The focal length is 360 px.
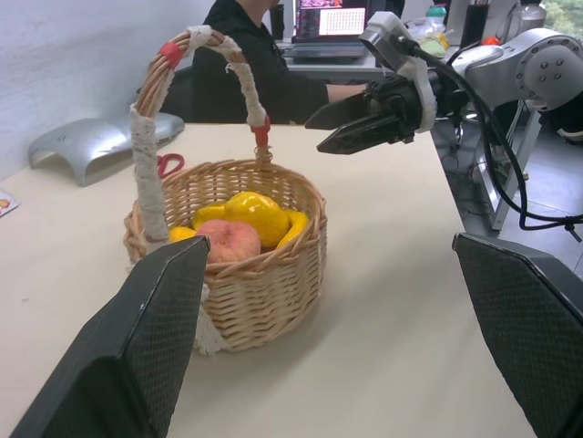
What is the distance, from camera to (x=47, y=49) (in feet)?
2.208

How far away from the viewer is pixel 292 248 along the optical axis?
0.280m

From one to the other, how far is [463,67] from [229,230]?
0.871 ft

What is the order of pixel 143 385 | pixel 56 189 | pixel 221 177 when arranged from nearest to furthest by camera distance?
pixel 143 385, pixel 221 177, pixel 56 189

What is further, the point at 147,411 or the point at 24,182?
the point at 24,182

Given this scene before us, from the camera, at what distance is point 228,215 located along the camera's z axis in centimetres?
41.1

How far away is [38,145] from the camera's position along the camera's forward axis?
658 mm

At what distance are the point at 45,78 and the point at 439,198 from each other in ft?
2.434

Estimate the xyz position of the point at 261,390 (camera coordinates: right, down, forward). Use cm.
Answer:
(-2.3, 13.8, 29.1)

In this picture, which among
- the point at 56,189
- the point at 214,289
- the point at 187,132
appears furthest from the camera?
the point at 187,132

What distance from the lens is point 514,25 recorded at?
3.614ft

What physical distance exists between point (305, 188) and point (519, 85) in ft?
0.749

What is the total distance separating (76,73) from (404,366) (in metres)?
0.809

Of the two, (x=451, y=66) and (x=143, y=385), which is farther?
(x=451, y=66)

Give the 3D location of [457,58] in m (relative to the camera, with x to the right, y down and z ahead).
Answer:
(0.160, -0.155, 0.340)

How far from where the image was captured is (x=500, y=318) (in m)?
0.080

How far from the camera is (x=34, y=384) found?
30.4cm

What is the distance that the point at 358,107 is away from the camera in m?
0.370

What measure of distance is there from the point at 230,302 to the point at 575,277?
255 millimetres

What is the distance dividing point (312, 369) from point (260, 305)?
7.3 cm

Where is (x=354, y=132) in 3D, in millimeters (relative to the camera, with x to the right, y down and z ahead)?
(59, -81, 333)

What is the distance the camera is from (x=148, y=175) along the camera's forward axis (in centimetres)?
23.8

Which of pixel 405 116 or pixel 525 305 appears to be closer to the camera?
pixel 525 305
